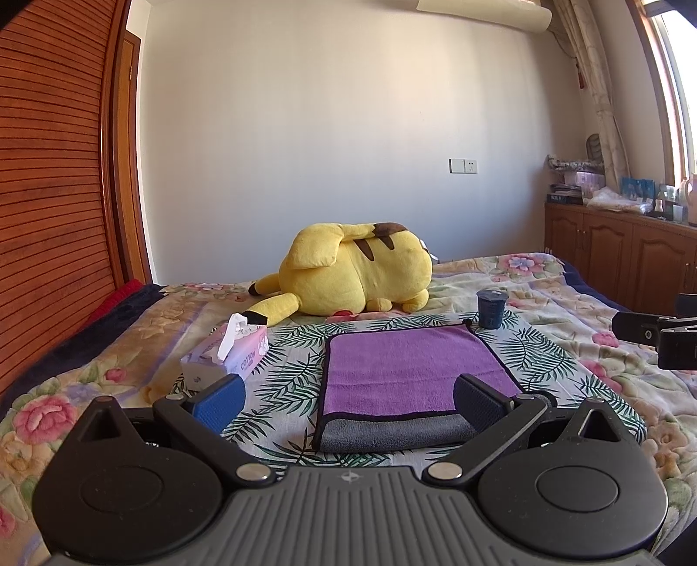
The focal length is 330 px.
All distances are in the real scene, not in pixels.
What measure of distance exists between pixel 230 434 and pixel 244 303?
0.56 m

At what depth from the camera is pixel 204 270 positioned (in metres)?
1.79

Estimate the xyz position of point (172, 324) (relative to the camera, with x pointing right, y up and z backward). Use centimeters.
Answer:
(-42.3, -5.3, -68.4)

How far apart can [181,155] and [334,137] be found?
34.97 inches

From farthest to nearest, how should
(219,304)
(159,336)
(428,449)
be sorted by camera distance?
(219,304) → (159,336) → (428,449)

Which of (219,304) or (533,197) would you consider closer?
(219,304)

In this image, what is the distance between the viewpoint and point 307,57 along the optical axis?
4.626ft

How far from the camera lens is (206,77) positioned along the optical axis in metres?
1.40

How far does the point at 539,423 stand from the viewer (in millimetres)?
78

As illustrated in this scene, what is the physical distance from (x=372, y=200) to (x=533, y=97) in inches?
50.31

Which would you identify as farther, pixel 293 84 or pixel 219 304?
pixel 293 84

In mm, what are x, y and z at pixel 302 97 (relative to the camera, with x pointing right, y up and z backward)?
(-266, 1106, -1493)

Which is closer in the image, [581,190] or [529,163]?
[581,190]

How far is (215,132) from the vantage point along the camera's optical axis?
1524mm

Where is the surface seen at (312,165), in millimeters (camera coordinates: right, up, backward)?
(-212, 732, -1629)

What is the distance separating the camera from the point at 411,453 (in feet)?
1.05

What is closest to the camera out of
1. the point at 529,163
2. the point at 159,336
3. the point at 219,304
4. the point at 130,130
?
the point at 159,336

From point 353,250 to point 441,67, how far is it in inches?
58.10

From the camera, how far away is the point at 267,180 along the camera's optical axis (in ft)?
5.39

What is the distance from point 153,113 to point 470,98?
1883 millimetres

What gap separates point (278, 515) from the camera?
1.85 inches

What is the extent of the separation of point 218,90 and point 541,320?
188.5 centimetres

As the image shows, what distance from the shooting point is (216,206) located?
1669 millimetres
